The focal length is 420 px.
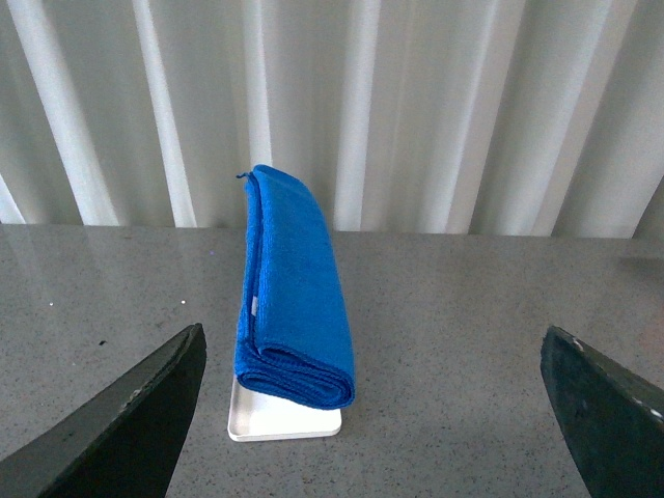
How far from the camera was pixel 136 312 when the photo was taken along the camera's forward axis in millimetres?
527

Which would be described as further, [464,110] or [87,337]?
[464,110]

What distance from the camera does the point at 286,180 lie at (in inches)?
21.54

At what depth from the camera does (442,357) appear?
48.4 cm

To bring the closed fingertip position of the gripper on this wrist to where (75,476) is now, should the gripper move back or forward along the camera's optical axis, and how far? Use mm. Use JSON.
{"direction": "back", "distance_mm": 44}

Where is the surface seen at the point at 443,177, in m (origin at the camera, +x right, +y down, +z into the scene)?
(0.189, -0.130, 0.699)

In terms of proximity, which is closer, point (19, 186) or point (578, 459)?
point (578, 459)

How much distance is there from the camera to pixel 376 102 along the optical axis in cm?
61.1

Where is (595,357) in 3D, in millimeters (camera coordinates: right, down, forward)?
(55, 21, 86)

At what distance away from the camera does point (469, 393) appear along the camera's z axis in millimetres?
439

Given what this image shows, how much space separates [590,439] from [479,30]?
0.615 meters

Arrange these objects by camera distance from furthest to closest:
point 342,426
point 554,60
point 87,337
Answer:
point 554,60 > point 87,337 > point 342,426

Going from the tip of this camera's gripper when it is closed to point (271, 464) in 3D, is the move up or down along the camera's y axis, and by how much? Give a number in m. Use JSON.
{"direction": "down", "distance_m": 0.162}

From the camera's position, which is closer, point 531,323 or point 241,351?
point 241,351

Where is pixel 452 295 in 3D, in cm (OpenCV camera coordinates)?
(17.3, 5.7, 59.1)

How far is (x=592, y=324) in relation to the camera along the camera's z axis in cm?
54.9

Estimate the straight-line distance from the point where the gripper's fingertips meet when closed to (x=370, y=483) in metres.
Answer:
0.302

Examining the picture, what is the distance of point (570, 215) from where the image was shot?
770 millimetres

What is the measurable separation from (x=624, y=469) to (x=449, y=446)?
34.1 cm

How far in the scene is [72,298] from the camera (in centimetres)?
54.7

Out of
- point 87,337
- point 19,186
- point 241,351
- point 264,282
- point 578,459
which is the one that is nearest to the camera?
point 578,459

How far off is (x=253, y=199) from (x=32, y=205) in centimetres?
48.8

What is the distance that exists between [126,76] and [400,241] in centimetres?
50.6

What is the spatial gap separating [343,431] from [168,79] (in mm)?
510

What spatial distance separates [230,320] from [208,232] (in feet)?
0.791

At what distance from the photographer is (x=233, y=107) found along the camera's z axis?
0.647 metres

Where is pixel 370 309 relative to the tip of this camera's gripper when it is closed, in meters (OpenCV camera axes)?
(0.043, 0.051, 0.452)
